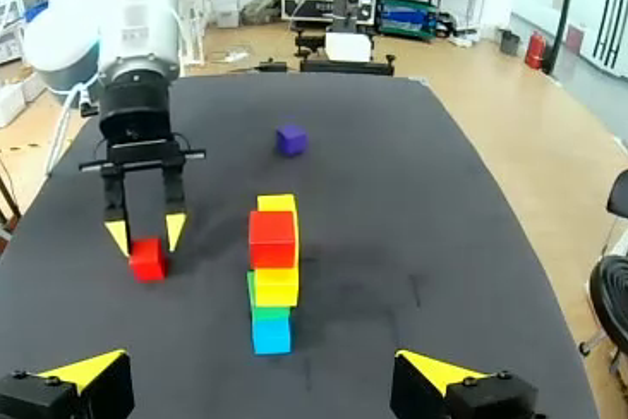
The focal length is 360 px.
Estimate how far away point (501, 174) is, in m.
1.74
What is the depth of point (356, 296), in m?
0.34
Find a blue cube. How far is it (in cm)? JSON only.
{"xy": [270, 332], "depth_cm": 28.9}
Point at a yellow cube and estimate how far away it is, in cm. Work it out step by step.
Position in the image: (273, 284)
Endpoints: (254, 286), (297, 286)
Apparent size = 297 - 254 = 43 px
Real size ≈ 3.0 cm
Distance = focal length × real size / apparent size = 360 × 3.0 / 43 = 25.1 cm
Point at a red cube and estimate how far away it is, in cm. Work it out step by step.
Position in the image: (270, 225)
Endpoints: (272, 212), (272, 267)
Apparent size = 267 - 212 = 55 px
Real size ≈ 3.7 cm
Distance = focal length × real size / apparent size = 360 × 3.7 / 55 = 24.2 cm
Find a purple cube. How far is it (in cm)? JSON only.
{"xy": [289, 138], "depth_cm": 48.3}
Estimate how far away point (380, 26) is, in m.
3.35
